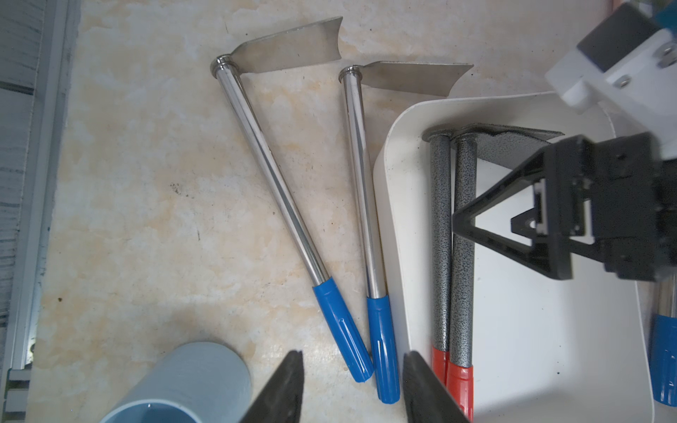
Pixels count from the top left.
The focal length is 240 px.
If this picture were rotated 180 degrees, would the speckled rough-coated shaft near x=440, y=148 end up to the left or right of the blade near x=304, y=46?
left
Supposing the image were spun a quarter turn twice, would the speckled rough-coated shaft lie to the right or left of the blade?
left
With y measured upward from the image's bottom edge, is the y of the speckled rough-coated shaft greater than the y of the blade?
no
